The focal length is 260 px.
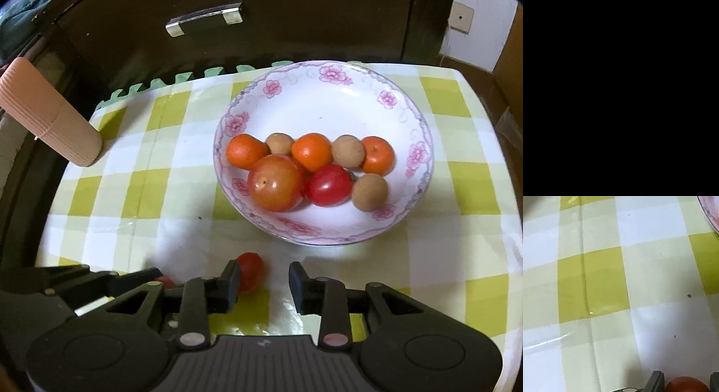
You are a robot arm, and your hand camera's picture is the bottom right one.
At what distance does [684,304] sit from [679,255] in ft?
0.137

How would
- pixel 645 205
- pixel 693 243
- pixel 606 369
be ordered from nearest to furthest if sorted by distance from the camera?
pixel 606 369 < pixel 693 243 < pixel 645 205

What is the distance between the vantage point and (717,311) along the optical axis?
0.576ft

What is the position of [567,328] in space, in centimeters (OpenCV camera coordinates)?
(-4.0, 2.4, 18.9)

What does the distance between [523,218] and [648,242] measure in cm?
13.3

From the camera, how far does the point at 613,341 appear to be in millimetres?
179

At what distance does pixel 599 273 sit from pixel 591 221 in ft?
0.178

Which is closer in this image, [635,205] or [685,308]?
[685,308]

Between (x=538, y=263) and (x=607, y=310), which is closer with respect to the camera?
(x=607, y=310)

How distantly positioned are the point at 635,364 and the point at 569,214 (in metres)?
0.149

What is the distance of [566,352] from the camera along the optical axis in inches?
7.15

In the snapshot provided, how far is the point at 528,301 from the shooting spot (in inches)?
8.04

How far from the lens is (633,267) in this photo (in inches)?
7.90

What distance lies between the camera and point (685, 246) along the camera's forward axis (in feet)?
0.661

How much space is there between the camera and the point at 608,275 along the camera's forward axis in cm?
20.1

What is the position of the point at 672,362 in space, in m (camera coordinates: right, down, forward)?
(0.034, 0.046, 0.167)

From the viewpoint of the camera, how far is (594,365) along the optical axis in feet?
0.572

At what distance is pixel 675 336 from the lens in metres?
0.173

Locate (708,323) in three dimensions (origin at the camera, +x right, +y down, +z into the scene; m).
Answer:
(0.061, 0.021, 0.173)

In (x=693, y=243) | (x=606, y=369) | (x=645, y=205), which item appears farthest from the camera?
(x=645, y=205)

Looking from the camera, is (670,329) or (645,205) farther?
(645,205)

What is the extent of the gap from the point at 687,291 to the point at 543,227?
0.146m

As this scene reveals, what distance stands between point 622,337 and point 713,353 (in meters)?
0.064
